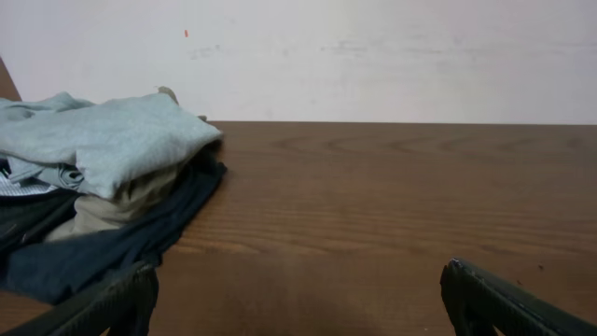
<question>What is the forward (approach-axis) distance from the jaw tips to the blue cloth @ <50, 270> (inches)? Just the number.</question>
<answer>4.6</answer>
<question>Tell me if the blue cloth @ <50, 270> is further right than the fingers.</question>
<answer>Nope</answer>
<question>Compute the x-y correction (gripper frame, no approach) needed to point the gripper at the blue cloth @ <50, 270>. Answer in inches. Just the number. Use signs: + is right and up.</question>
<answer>-8.2, -4.5</answer>
